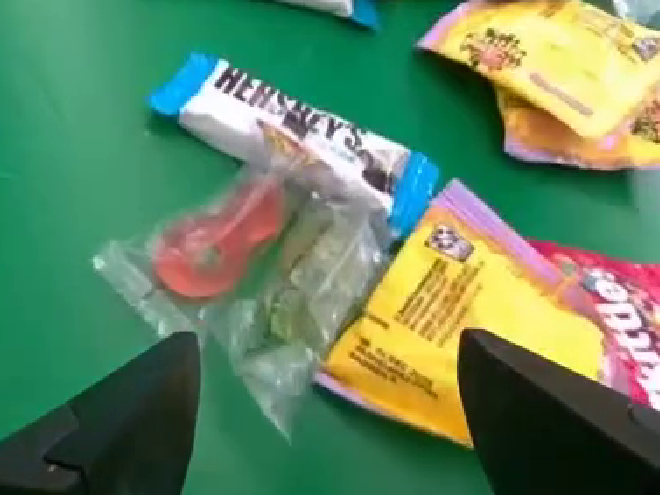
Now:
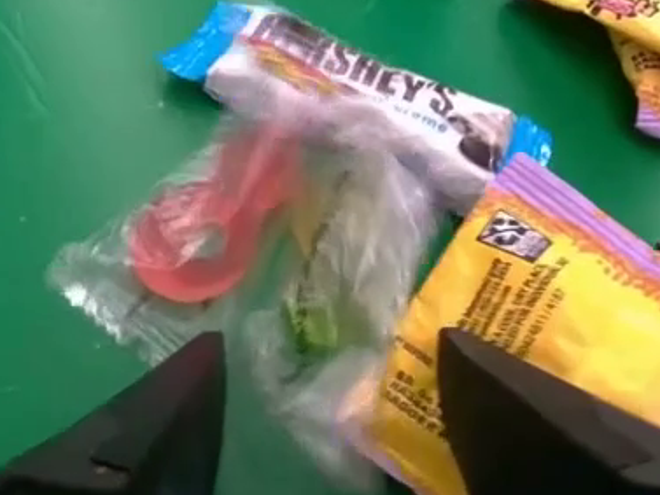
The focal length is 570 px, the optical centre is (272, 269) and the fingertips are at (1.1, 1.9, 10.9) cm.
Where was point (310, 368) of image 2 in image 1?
[268, 349]
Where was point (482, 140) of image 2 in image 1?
[381, 170]
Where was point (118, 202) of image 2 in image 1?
[127, 214]
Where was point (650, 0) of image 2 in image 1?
[514, 57]
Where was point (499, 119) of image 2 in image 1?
[396, 155]
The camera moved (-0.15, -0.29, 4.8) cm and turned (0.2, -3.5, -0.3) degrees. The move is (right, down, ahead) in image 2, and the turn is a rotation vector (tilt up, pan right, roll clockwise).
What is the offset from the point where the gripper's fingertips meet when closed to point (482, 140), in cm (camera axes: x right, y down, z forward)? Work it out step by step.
Match in image 1: (381, 170)
Lens distortion: small
Without the rotation = (381, 170) rotated by (-0.2, 3.5, 0.3) degrees = (418, 171)
Parallax in x = 418 - 482 = -64 px
Pixels from centre = 418 - 272 = 146 px
Depth = (focal length * move right - pixels from centre * move ahead) / parallax = (570 * (-0.15) - 146 * 4.8) / (-64) = (-85.5 - 700.8) / (-64) = -786.3 / (-64) = 12.3 cm
Right of the camera = (x - centre x) * depth / focal length = (482 - 272) * 12.3 / 570 = 4.5 cm
Down from the camera = (y - centre y) * depth / focal length = (140 - 269) * 12.3 / 570 = -2.8 cm
Offset = (right, down, depth) - fingertips = (4.5, -2.8, 12.3) - (1.1, 1.9, 10.9) = (3.4, -4.7, 1.4) cm
Would the fingertips close on that exact spot? no
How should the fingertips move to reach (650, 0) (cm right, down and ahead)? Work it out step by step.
Match in image 1: (514, 57)
Lens distortion: small
Without the rotation = (514, 57) rotated by (-0.2, 3.5, 0.3) degrees = (557, 55)
Parallax in x = 557 - 650 = -93 px
Pixels from centre = 557 - 272 = 285 px
Depth = (focal length * move right - pixels from centre * move ahead) / parallax = (570 * (-0.15) - 285 * 4.8) / (-93) = (-85.5 - 1368) / (-93) = -1453.5 / (-93) = 15.6 cm
Right of the camera ≈ 10.5 cm
Down from the camera ≈ -7.5 cm
Offset = (right, down, depth) - fingertips = (10.5, -7.5, 15.6) - (1.1, 1.9, 10.9) = (9.4, -9.4, 4.7) cm
Would the fingertips close on that exact spot? no
